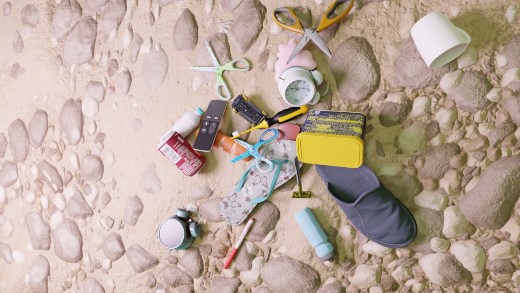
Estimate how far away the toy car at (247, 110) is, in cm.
90.6
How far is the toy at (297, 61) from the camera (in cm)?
87.3
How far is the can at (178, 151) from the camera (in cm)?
92.0
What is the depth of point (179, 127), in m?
0.935
